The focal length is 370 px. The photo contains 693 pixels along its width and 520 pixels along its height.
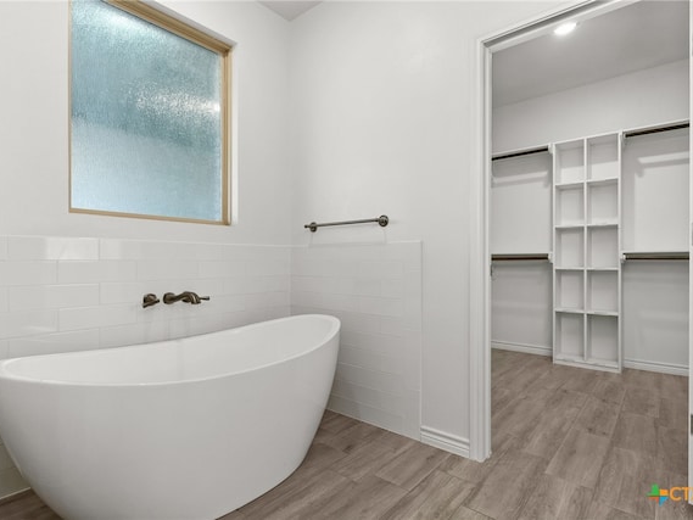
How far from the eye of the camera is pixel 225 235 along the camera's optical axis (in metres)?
2.30

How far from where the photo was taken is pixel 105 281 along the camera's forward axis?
1.78m

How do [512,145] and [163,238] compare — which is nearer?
[163,238]

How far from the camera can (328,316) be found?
2.19 metres

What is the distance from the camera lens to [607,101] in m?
3.16

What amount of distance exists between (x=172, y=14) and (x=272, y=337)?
189cm

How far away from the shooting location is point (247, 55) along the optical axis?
243 cm

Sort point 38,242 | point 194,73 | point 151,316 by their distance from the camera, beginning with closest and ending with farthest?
point 38,242
point 151,316
point 194,73

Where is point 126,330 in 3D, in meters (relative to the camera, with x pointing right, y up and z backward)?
(-1.07, -0.34, -1.86)

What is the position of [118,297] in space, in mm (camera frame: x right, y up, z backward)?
(-1085, -180, -1827)

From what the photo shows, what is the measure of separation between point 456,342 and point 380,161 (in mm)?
1084

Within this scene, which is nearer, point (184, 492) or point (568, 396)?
point (184, 492)

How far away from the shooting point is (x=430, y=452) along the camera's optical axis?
71.7 inches

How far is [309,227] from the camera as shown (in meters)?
2.42

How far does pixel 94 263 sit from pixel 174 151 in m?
0.81

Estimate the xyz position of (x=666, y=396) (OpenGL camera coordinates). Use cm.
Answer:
(218, -93, -244)

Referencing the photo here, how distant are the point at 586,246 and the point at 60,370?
3623 millimetres

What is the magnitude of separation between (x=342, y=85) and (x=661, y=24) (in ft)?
7.33

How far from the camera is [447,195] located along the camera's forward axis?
73.1 inches

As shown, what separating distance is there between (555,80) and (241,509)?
12.6ft

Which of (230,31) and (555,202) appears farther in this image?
(555,202)

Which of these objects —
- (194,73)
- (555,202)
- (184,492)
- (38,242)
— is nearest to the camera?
(184,492)

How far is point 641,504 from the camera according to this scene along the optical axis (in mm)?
1381
